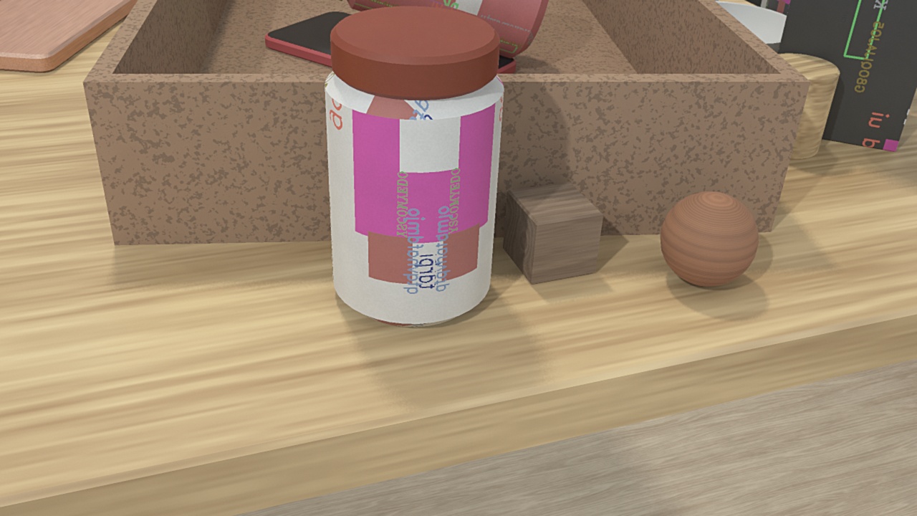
Is the camera closer to the ball seen at [709, 239] than to the jar seen at [413, 161]? (Y/N)
=> N
Going by depth from the camera, is the spot at pixel [320, 115] the nearer one relative to the spot at pixel [764, 486]? (Y/N)
=> Y
The block seen at [551, 232] to the spot at pixel [378, 134], how far?
=> 97 mm
Which of the two, the spot at pixel [603, 21] or the spot at pixel [756, 37], is further from the camera?
=> The spot at pixel [603, 21]
